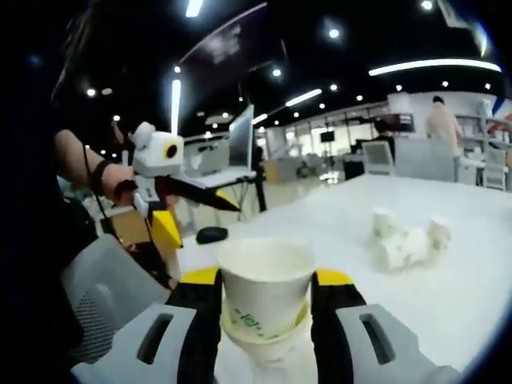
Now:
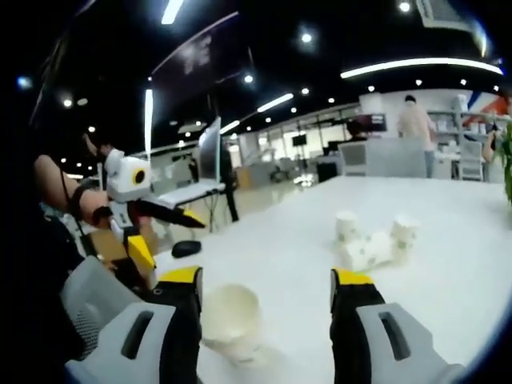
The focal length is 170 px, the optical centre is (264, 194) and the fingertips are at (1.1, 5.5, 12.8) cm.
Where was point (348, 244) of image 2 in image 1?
[385, 240]
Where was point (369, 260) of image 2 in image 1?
[405, 258]
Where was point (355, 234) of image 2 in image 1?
[393, 230]
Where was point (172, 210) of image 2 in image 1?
[203, 190]
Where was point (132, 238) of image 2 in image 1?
[158, 212]
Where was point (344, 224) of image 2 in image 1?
[381, 219]
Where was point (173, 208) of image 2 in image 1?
[204, 188]
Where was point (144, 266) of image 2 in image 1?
[169, 244]
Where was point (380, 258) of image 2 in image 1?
[415, 257]
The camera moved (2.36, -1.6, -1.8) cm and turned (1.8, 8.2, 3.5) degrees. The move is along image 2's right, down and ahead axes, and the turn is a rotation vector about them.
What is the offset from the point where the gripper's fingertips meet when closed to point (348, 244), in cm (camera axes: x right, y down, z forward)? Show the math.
Match in image 1: (385, 240)
Lens distortion: too large to triangulate
Depth: about 26.6 cm
Right of the camera: about 14.8 cm
Down from the camera: about 8.8 cm
From the fingertips = (right, down, depth) - fingertips = (14.8, 8.8, 26.6) - (1.1, 5.5, 12.8) = (13.7, 3.3, 13.8) cm
Between the fingers? no
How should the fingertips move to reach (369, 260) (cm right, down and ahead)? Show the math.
Match in image 1: (405, 258)
Lens distortion: too large to triangulate
Depth: about 23.0 cm
Right of the camera: about 17.4 cm
Down from the camera: about 11.0 cm
From the fingertips = (right, down, depth) - fingertips = (17.4, 11.0, 23.0) - (1.1, 5.5, 12.8) = (16.3, 5.5, 10.2) cm
Between the fingers? no
